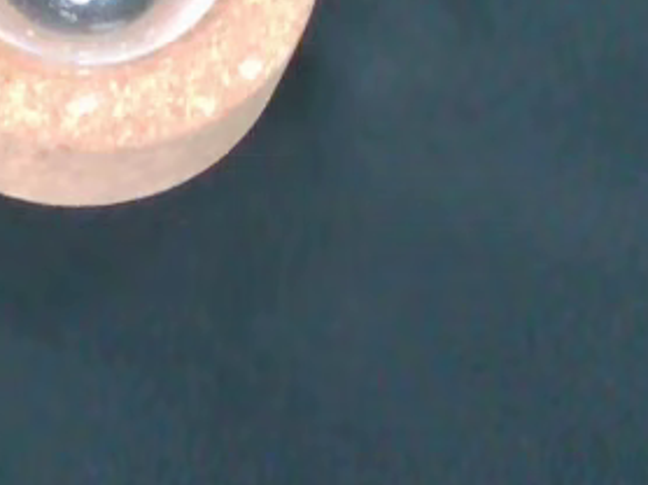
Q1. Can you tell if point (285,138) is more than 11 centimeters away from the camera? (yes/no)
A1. Yes

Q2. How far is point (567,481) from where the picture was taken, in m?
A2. 0.248 meters

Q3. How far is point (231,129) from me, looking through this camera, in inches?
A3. 9.3 inches

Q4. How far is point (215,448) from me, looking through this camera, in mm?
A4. 235 millimeters

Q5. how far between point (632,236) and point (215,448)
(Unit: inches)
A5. 3.5 inches

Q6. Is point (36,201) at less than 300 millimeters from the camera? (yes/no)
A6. Yes

